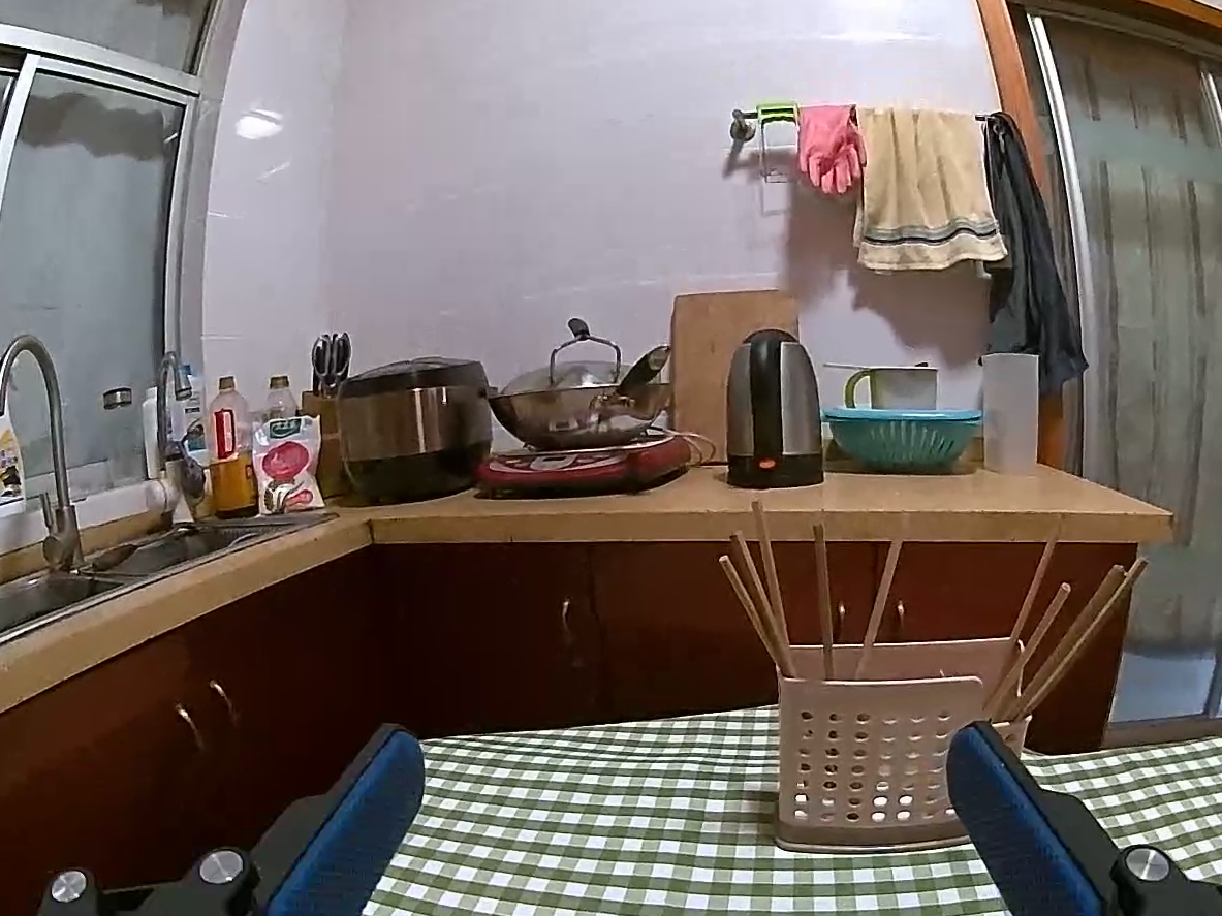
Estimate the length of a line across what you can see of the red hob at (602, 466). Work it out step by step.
Physical span ≈ 36.5 cm
Opposite edges: (476, 483), (691, 455)
Span in the image = sqrt((691 - 476)^2 + (483 - 455)^2) = 217 px
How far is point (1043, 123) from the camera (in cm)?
106.7
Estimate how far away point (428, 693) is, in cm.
93.6
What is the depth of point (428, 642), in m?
0.912
